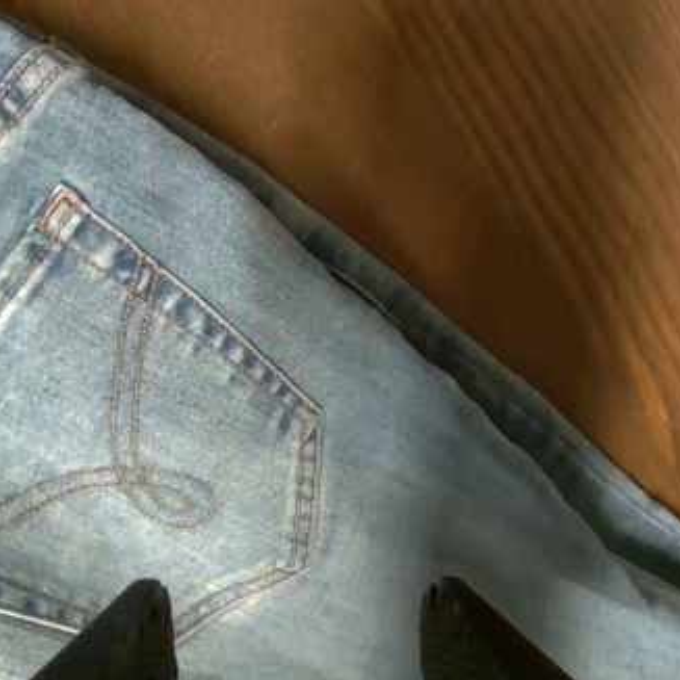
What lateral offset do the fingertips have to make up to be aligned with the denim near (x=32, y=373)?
8.4 cm left

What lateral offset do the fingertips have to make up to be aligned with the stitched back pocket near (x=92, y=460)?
7.0 cm left

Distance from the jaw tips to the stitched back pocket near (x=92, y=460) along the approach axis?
12.2 cm

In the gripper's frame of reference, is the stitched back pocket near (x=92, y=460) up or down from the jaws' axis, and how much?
5.5 cm down

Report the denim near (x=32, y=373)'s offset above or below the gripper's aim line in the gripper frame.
2.2 cm down

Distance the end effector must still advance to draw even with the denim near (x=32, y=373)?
12.2 cm

